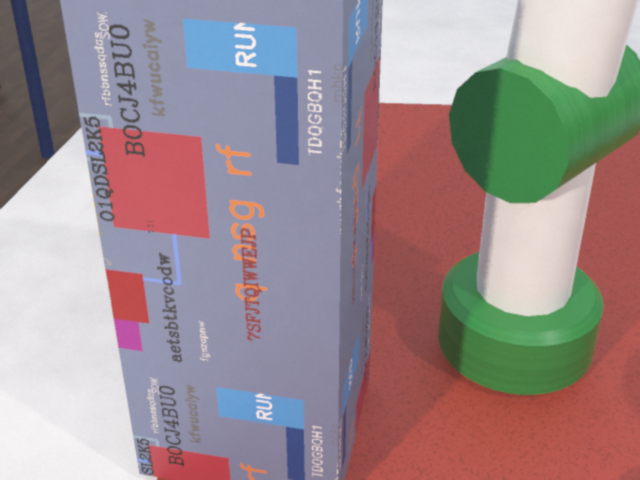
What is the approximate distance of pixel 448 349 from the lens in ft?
1.330

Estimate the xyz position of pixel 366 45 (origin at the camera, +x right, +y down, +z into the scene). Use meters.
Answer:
(0.014, -0.059, 0.284)

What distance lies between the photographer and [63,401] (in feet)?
1.308

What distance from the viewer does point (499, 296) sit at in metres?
0.386

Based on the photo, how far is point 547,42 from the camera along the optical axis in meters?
0.319

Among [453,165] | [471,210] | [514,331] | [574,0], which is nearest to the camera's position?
[574,0]

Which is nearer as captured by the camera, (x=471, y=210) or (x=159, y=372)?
(x=159, y=372)

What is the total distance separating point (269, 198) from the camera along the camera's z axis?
0.902 ft

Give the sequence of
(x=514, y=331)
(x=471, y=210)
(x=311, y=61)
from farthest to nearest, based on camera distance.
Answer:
(x=471, y=210) → (x=514, y=331) → (x=311, y=61)

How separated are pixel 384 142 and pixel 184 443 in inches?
11.30

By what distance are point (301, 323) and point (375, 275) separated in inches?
6.73

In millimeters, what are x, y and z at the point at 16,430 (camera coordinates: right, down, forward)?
(-125, 79, 385)

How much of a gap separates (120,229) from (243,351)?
0.058 m

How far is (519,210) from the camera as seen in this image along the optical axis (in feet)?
1.178

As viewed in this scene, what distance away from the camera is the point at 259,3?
241mm

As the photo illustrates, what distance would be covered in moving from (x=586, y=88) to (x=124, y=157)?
0.162 metres

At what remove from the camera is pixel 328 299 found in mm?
292

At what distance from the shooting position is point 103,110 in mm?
270

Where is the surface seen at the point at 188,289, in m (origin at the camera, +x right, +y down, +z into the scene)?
(-0.043, 0.016, 0.302)

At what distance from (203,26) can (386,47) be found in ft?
1.567

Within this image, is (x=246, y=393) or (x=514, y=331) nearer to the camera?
(x=246, y=393)

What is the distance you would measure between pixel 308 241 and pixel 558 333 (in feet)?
0.474

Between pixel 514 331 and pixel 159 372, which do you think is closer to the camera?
pixel 159 372
